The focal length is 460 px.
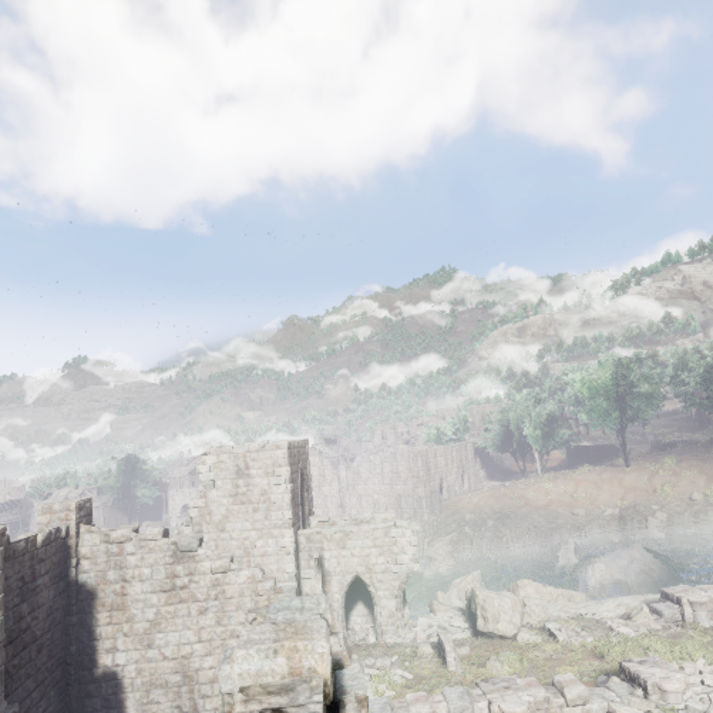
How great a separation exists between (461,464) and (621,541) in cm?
2164

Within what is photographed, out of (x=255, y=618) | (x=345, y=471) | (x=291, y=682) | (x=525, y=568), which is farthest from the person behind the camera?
(x=345, y=471)

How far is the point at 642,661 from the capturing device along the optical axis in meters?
13.6

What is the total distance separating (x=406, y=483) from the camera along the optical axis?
4833 centimetres

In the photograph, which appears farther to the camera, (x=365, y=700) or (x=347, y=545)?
(x=347, y=545)

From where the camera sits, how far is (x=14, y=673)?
13.1m

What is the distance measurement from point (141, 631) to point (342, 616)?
9.51 metres

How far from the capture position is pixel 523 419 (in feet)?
178

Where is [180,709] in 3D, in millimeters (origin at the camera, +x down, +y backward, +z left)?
(12883, -15805, 6389)

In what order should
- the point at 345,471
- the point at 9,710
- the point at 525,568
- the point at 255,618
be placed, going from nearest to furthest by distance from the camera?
1. the point at 255,618
2. the point at 9,710
3. the point at 525,568
4. the point at 345,471

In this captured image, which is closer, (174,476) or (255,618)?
(255,618)

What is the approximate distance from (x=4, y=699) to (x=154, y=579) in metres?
4.97

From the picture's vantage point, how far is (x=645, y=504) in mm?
43018

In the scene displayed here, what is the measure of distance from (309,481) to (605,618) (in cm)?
1629

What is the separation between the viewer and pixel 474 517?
156ft

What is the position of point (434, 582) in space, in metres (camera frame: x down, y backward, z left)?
(18.82, -36.33, -6.44)

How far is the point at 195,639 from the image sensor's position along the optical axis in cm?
1627

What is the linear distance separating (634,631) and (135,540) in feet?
64.9

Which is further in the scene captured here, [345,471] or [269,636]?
[345,471]

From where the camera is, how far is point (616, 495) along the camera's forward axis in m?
45.3

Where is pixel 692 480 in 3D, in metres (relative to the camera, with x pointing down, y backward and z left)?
(12.34, -43.50, -32.70)

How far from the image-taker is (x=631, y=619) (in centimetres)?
1835

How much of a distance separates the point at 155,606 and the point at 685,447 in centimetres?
5823
